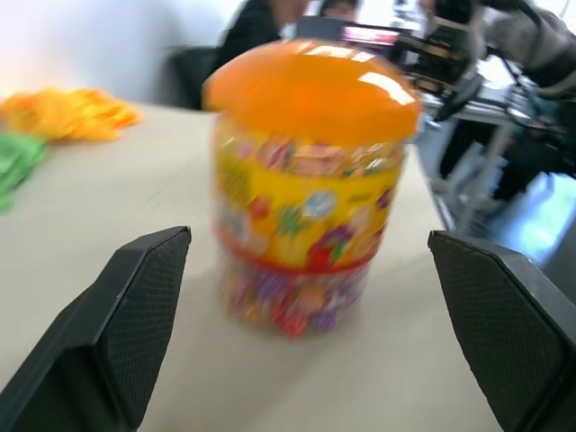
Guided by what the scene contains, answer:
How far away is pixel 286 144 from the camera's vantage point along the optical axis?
19.7 cm

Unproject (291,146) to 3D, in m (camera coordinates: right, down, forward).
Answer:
(0.002, -0.039, 0.196)

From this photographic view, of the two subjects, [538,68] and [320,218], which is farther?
[538,68]

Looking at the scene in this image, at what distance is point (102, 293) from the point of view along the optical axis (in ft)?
0.21

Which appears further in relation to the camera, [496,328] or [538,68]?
[538,68]

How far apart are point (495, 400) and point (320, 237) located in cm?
15.6

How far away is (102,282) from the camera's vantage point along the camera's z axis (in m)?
0.07

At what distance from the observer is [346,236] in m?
0.23

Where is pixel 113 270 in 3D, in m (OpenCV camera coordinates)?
(-0.034, 0.010, 0.068)

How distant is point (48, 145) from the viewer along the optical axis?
594 mm

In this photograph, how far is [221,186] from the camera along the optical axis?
23.7 cm

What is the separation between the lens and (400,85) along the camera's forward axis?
199 millimetres

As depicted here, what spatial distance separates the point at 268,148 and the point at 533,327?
16.1 centimetres

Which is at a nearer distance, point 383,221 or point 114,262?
point 114,262

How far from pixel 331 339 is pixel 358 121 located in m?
0.20

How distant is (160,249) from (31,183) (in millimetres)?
509

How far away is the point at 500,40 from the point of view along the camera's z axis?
383mm

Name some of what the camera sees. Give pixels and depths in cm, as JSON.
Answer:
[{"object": "jar", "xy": [310, 181], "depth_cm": 20.3}]
